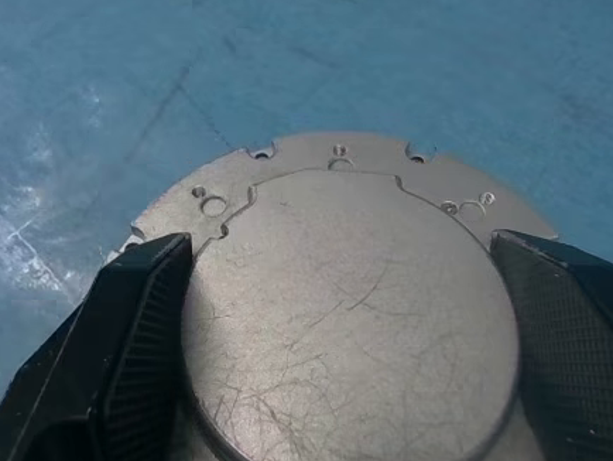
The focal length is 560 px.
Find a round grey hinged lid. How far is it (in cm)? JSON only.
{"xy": [349, 338], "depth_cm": 8.7}
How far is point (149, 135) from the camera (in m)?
0.186
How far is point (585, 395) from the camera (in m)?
0.072
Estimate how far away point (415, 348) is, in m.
0.085
